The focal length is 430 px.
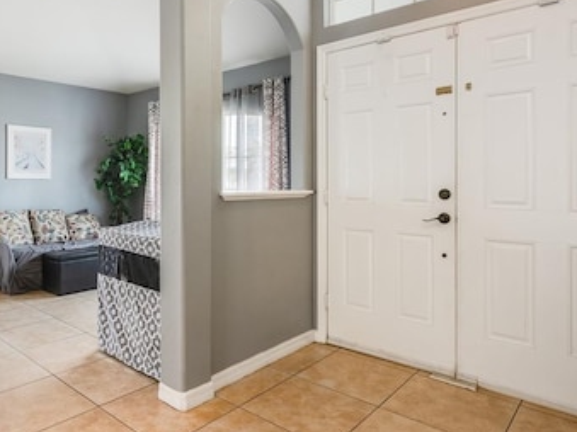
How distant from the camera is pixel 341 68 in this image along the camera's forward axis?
306 centimetres

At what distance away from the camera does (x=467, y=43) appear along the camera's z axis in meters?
2.65

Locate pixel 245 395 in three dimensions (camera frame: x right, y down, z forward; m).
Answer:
(-0.27, 0.98, 2.49)

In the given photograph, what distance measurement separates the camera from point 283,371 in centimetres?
282

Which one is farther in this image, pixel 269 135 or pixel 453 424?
pixel 269 135

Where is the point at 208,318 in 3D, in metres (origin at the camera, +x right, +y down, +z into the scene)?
(-0.46, 0.56, 2.39)

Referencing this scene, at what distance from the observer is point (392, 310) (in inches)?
120

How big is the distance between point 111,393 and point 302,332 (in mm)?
1372

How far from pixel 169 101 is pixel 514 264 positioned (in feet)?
6.78

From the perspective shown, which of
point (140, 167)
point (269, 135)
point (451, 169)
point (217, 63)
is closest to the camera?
point (217, 63)

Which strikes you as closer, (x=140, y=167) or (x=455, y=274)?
(x=455, y=274)

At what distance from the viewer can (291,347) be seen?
3.11 m

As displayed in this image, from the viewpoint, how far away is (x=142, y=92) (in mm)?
6200

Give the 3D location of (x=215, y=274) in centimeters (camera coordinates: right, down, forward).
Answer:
(-44, 33, 249)

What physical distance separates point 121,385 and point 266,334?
37.0 inches

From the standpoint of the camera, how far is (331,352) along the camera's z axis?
125 inches

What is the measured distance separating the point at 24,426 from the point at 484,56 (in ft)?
10.2

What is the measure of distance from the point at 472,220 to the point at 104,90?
212 inches

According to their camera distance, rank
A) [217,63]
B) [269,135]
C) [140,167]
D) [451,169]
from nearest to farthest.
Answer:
[217,63] < [451,169] < [269,135] < [140,167]

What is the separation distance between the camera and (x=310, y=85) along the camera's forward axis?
318cm

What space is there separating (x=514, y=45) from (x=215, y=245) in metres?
1.95

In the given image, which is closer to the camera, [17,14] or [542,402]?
[542,402]

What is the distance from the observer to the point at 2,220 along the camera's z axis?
4713 millimetres
